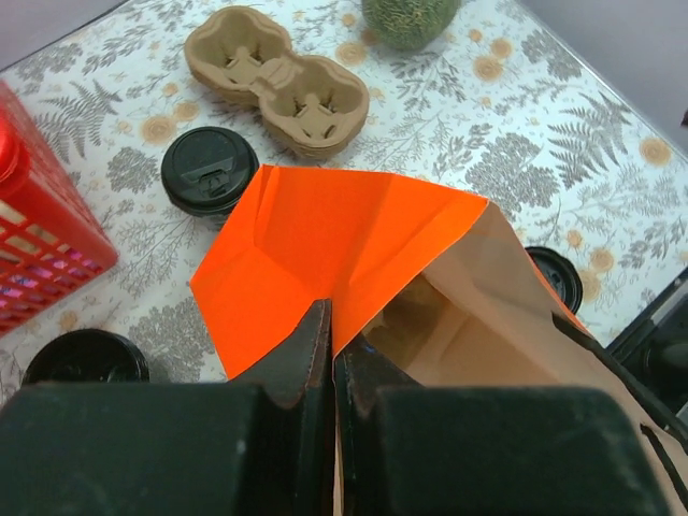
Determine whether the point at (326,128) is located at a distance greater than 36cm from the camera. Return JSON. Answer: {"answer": true}
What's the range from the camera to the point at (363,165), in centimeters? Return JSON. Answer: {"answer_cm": 50.5}
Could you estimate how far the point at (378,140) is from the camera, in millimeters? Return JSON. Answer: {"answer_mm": 515}
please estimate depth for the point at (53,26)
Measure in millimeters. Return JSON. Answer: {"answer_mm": 533}
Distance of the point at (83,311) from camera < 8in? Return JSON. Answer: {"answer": false}
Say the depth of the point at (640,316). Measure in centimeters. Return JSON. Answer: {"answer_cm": 47.3}
